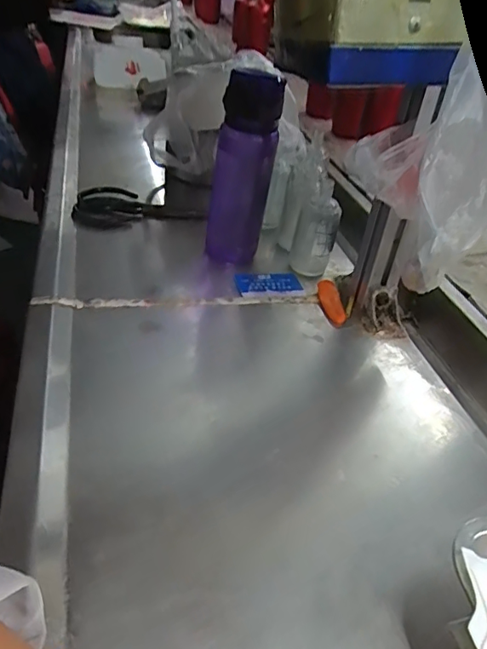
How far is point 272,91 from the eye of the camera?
59.0cm

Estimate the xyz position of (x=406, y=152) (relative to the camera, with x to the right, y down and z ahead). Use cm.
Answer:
(14.0, -14.7, 44.3)

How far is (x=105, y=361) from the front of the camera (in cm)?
53.0

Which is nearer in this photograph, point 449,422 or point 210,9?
point 449,422

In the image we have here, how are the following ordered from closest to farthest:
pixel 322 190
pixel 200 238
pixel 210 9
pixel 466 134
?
pixel 466 134 → pixel 322 190 → pixel 200 238 → pixel 210 9

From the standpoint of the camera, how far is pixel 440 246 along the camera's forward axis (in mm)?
380

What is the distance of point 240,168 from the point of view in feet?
2.073

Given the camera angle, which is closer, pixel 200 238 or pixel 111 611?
pixel 111 611

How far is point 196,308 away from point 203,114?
36.6 cm

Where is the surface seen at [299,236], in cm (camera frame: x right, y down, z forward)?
(7.6, -12.0, 70.0)

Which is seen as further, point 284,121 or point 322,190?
point 284,121

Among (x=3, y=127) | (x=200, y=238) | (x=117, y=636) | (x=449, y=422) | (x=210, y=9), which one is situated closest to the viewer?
(x=117, y=636)

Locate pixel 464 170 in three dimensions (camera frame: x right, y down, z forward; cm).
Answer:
(17.1, -11.9, 39.8)

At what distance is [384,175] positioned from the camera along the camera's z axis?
1.496ft

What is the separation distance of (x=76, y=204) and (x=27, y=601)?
1.956ft

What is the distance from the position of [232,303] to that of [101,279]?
0.544ft

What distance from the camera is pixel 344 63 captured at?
16.17 inches

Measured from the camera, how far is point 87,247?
687 millimetres

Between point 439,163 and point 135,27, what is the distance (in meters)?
2.352

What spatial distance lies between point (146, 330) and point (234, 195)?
8.51 inches

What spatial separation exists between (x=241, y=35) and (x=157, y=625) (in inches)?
79.11

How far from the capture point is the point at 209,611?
32.2cm

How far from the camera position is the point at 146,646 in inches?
12.02
